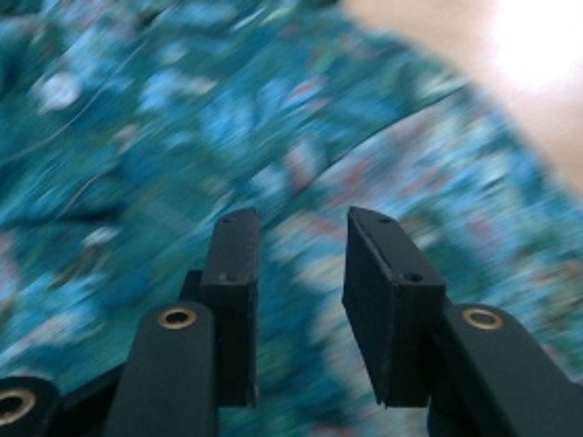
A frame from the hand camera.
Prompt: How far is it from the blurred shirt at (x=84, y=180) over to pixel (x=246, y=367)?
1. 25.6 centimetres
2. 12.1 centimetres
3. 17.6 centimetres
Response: 2

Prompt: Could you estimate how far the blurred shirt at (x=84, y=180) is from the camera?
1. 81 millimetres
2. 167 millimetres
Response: 2

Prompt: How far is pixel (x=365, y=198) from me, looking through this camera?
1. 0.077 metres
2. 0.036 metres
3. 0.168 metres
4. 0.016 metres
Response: 3

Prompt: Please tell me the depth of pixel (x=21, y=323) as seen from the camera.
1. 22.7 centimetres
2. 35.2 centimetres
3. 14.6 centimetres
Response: 3

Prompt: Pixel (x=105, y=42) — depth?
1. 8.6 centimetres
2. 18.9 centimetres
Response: 2

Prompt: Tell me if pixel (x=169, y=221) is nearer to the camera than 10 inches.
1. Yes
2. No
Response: 1

